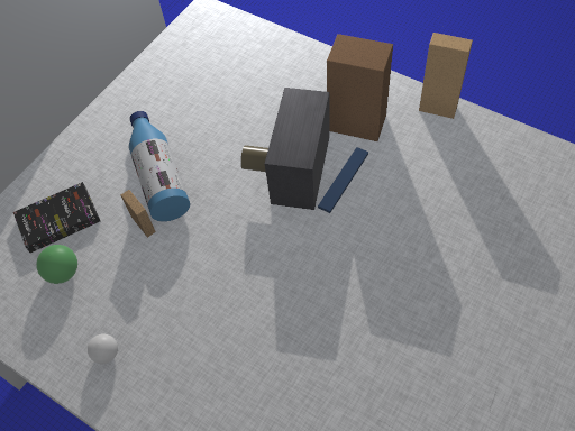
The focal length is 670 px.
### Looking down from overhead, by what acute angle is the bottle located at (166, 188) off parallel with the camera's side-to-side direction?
approximately 69 degrees

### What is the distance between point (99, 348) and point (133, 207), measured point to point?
approximately 20.7 cm

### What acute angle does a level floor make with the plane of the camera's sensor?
approximately 32 degrees

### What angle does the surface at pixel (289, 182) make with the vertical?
approximately 0 degrees

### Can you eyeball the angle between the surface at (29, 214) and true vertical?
approximately 90 degrees

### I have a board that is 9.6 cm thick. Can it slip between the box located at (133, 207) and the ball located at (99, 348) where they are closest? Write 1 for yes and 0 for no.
1

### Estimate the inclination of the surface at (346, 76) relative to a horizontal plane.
approximately 90 degrees

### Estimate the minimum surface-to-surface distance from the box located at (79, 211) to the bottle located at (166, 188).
approximately 7.7 cm

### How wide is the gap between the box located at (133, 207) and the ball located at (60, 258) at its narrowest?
approximately 10.0 cm

